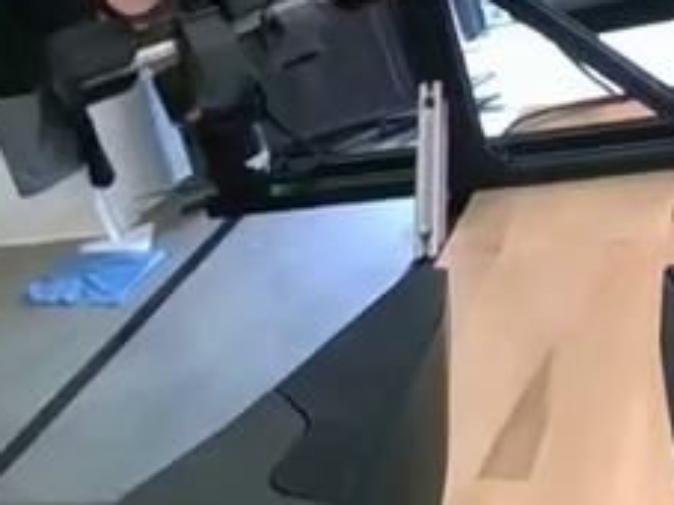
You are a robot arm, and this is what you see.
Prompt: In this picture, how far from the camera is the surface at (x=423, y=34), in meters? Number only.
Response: 0.829

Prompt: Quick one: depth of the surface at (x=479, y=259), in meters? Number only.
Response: 0.770

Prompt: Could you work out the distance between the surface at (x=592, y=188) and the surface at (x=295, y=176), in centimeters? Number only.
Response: 32.1

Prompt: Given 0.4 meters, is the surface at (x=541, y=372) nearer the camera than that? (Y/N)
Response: N

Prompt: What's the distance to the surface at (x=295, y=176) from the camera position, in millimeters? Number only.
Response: 998

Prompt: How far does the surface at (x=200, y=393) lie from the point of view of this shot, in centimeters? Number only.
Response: 257.0

